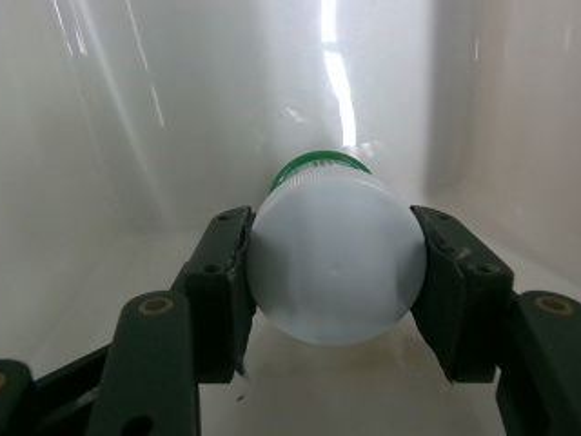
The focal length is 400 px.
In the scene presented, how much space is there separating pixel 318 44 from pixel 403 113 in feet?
0.14

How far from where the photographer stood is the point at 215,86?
147 mm

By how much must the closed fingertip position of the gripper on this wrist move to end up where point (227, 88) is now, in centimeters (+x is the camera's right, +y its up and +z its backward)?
(-3.5, 5.5, -3.6)

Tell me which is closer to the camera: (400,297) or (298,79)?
(400,297)

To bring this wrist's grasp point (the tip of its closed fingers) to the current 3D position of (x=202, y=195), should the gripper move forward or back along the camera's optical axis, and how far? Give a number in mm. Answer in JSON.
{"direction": "forward", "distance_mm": 51}

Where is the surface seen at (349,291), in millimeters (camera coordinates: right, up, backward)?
(13, -16, -87)

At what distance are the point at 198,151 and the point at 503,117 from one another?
0.12m

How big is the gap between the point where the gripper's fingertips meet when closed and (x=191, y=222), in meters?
0.08

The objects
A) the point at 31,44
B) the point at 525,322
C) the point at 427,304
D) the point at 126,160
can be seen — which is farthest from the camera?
the point at 126,160

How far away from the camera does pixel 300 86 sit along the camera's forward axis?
0.15 m

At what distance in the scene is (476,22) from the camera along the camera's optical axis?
0.482ft

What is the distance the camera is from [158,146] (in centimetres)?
15.3

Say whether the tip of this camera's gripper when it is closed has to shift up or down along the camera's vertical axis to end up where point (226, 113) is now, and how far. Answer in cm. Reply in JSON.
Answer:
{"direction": "up", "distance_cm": 4.6}

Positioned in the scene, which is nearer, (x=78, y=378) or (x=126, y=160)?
(x=78, y=378)

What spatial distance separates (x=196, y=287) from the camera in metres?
0.07

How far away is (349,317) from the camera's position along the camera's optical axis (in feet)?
0.29

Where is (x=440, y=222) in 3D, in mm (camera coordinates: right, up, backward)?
(35, -1, -92)

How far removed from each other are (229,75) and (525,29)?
111mm

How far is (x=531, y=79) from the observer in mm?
147

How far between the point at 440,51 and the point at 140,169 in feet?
0.41

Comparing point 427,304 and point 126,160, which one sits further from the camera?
point 126,160

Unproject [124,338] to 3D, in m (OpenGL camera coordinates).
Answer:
(-0.026, -0.019, -0.062)

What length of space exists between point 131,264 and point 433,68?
0.14 metres

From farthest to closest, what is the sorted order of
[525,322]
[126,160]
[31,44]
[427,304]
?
[126,160], [31,44], [427,304], [525,322]

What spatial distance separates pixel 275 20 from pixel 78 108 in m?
0.08

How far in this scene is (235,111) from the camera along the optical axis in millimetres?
151

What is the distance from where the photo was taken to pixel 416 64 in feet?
0.50
